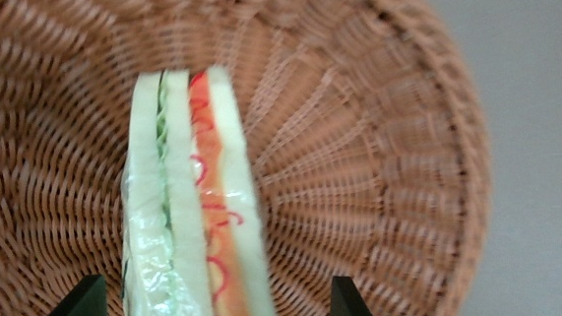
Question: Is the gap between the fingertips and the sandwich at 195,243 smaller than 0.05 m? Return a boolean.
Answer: True

